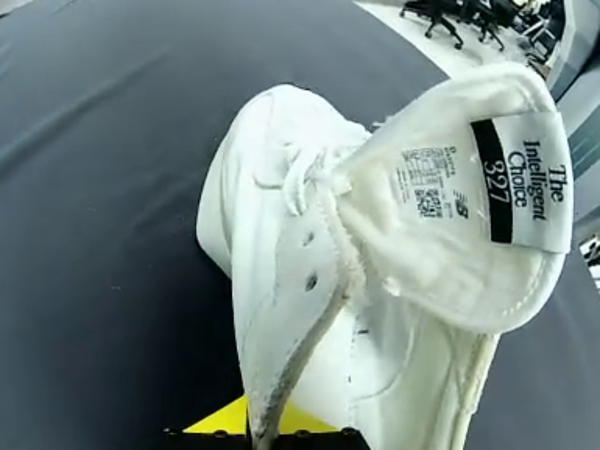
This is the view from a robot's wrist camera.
### What is the direct line distance between the spot at (180, 326) and the spot at (150, 203)? (in millimetres) Tell me briefly.
Around 92 mm.

### Please report the distance between the lens and the spot at (159, 263). (in millimetres) Tell me briefly.
Around 196 mm.

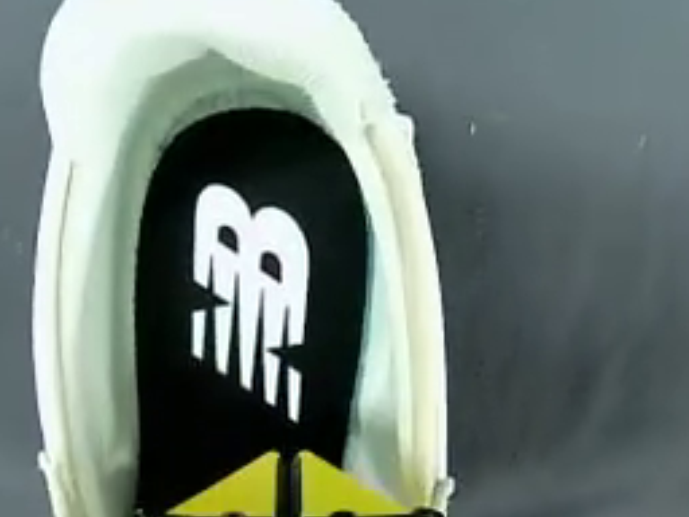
### What is the direct line distance between the black insole near (251, 230) and the spot at (429, 453)? (in millimetres) Tell me briefly.
Around 64 mm.

### Please report the distance between the lens and the spot at (429, 453). (in millimetres) Tell me briefly.
Around 103 mm.

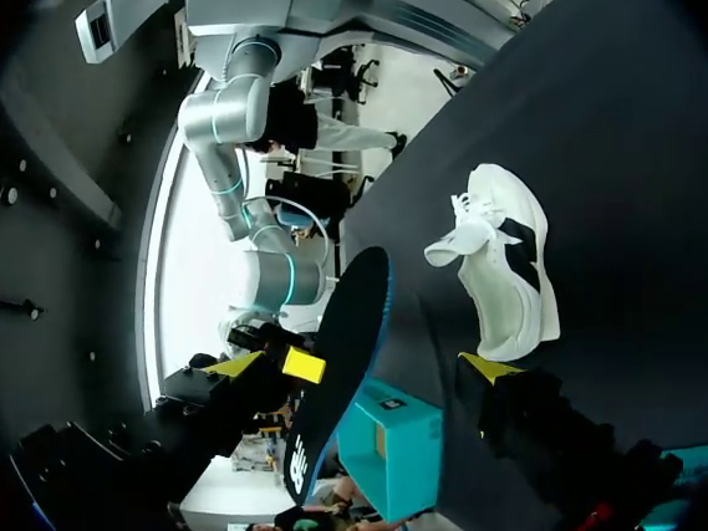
### What is the direct line distance between the spot at (340, 162) and the insole near (340, 364)? (in millimetres) Tell me briefly.
Around 3901 mm.

### Please report the distance between the lens and the insole near (340, 364). (in millimetres) Tell me briefly.
Around 200 mm.

